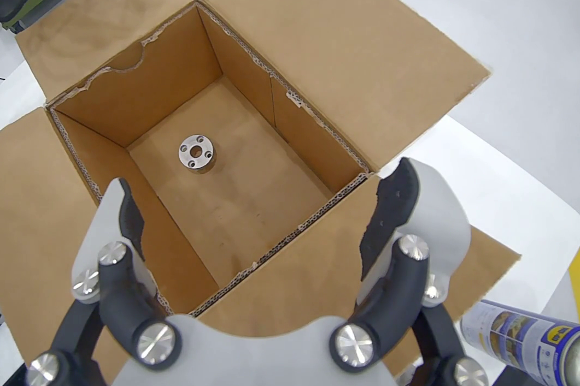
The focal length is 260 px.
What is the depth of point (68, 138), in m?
0.293
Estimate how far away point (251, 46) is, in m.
0.288
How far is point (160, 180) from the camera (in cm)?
42.6
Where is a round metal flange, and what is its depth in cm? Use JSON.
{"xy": [195, 152], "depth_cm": 41.8}
